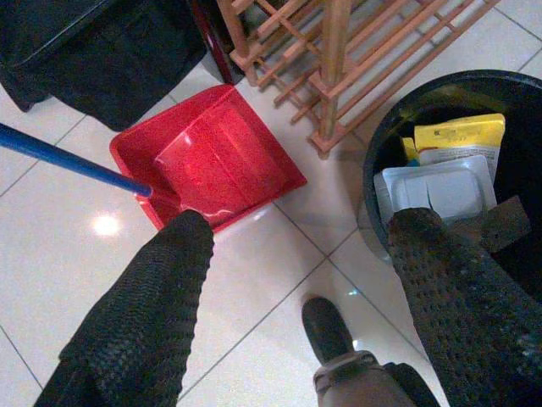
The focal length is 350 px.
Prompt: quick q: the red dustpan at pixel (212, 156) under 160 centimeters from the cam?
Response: Yes.

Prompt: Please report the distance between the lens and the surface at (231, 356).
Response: ~61.7 centimeters.

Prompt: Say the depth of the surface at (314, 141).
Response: ~61.7 centimeters.

